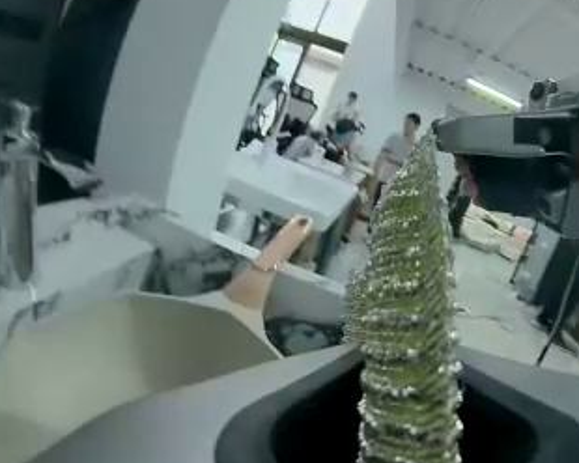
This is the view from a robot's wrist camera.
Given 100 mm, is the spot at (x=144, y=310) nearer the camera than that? no
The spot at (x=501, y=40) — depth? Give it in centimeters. approx. 238.3 cm
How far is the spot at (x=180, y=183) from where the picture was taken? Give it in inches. approx. 23.6 in
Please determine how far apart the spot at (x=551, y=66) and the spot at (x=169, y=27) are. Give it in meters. approx. 4.292 m
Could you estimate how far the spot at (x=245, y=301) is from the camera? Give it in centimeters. approx. 33.6 cm
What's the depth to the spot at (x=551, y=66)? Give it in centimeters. approx. 222.1 cm
